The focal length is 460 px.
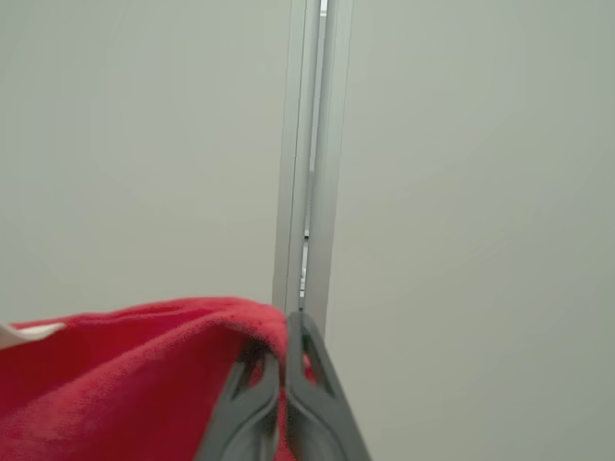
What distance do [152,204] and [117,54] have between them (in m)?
0.213

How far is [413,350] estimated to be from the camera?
0.589m

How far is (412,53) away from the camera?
621 mm

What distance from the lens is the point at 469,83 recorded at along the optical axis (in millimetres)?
605

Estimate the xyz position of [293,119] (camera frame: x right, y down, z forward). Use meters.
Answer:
(-0.020, -0.145, 0.618)

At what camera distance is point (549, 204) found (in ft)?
1.891

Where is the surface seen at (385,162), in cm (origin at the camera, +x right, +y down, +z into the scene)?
(10.0, -8.7, 61.5)

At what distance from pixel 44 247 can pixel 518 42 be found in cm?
69.5

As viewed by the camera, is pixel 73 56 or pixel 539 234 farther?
pixel 73 56

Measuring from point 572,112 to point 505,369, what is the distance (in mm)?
320

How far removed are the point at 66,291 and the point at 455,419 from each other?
1.870 ft

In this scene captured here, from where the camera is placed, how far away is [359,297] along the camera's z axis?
1.994 feet

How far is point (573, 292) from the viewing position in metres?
0.560

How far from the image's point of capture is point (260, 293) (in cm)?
59.1

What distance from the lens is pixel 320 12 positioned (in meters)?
0.623

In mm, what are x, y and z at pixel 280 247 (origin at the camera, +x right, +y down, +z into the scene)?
(-38, 22, 611)

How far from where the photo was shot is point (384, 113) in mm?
620

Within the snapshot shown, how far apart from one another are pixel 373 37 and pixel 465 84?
132 mm

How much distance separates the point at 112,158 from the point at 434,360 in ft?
1.705
